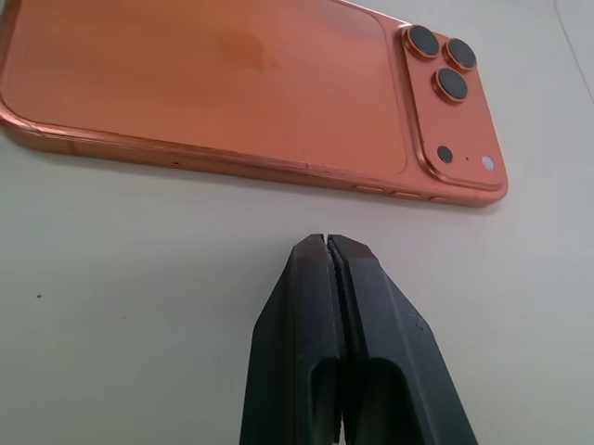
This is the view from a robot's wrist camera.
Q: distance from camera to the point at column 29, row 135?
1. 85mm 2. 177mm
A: 1
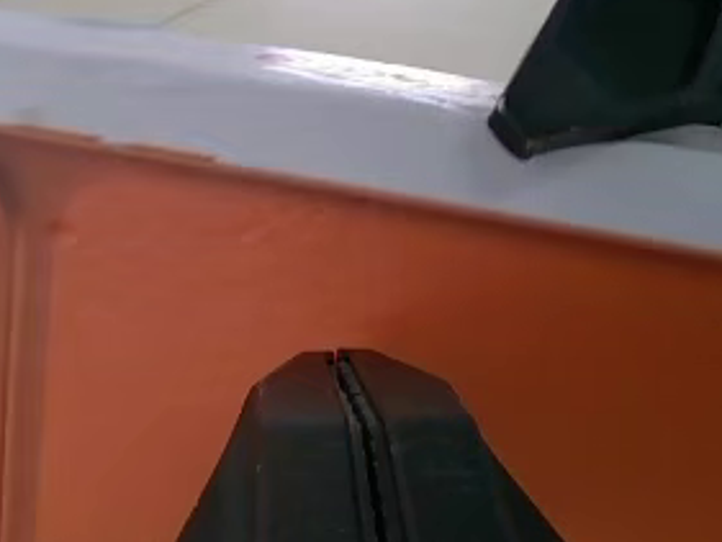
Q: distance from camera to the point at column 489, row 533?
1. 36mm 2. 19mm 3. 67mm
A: 3
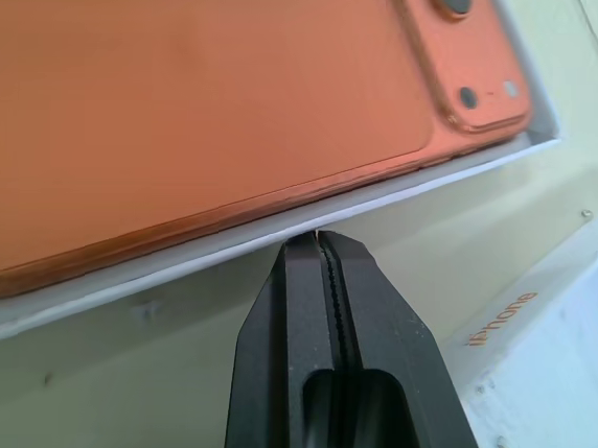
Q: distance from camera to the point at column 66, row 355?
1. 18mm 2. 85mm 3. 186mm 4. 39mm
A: 2
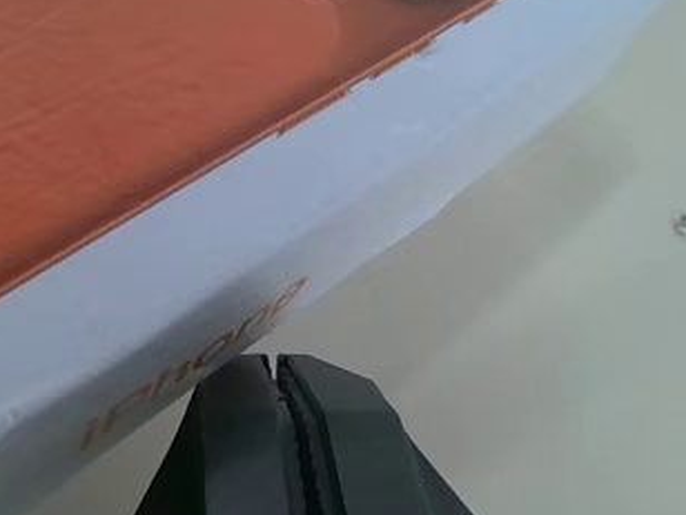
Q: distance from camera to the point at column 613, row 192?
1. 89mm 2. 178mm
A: 2
